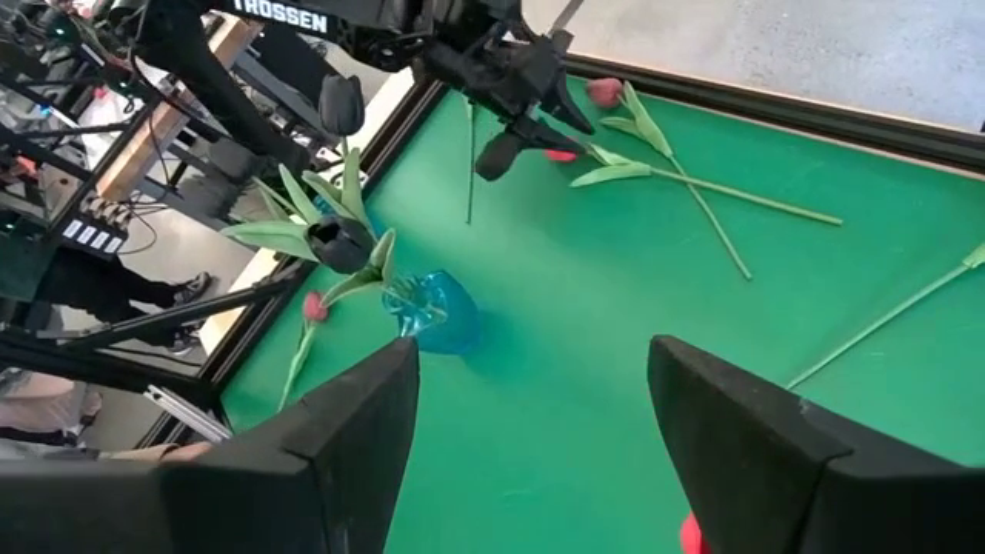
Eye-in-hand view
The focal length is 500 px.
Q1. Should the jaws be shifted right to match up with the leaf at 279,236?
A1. No

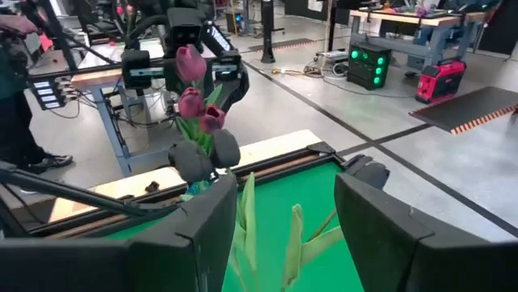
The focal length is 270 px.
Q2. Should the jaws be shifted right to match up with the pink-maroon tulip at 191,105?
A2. No

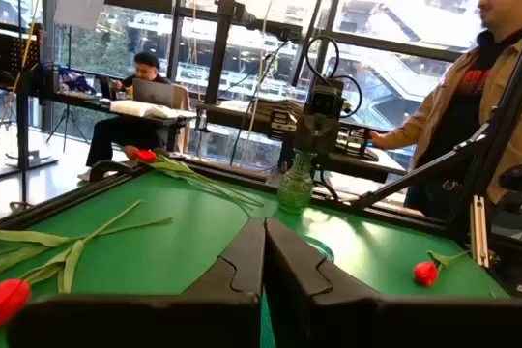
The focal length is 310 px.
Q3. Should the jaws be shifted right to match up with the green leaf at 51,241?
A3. No

